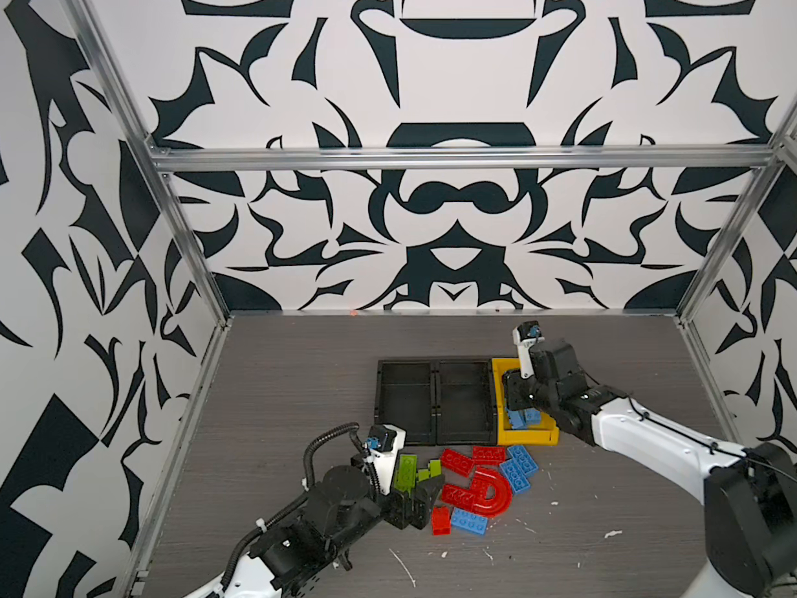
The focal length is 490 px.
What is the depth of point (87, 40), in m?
0.784
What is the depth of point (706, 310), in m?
1.235
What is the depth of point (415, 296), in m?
1.249
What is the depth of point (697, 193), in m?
1.026
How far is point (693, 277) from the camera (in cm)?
121.1
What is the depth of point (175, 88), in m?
0.865
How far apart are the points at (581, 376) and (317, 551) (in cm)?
43.5
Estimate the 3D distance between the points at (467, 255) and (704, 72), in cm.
55.8
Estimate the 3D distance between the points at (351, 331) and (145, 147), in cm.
56.5
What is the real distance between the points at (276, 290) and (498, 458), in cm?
68.9
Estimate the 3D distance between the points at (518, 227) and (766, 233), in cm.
50.0
